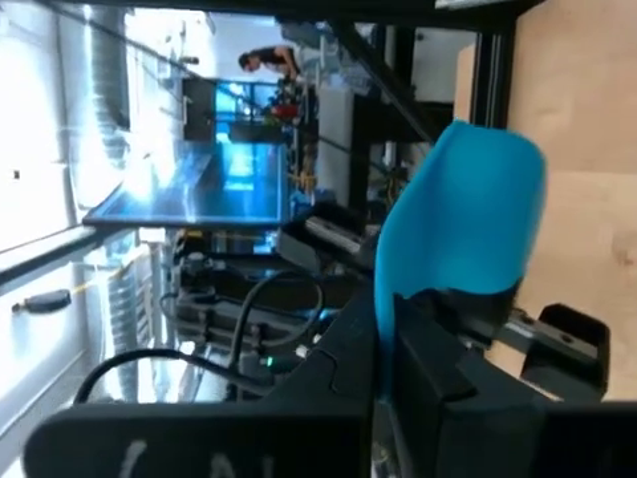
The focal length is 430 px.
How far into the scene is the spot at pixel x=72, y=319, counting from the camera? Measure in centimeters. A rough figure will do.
approximately 393 cm
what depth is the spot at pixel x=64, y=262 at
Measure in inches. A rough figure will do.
approximately 100 in
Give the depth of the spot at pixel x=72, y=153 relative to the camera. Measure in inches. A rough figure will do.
approximately 152 in
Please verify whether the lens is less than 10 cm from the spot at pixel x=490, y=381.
yes
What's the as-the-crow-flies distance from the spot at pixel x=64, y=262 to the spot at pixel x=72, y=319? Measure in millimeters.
approximately 1693 mm
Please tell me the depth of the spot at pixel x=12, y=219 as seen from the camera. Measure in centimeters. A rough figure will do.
approximately 315 cm
